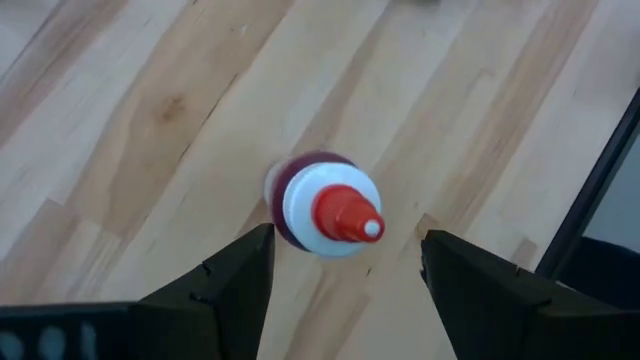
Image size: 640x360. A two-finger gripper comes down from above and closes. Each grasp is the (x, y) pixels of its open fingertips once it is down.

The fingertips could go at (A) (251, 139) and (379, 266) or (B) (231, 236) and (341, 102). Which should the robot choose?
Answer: A

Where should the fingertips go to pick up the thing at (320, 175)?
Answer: [[266, 269], [367, 136]]

